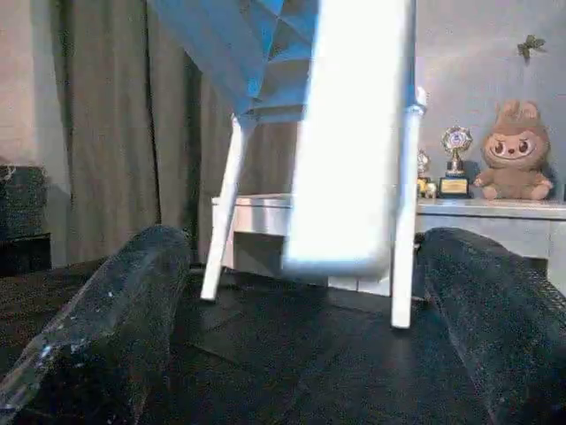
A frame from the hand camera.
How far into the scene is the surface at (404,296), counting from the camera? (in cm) 51.1cm
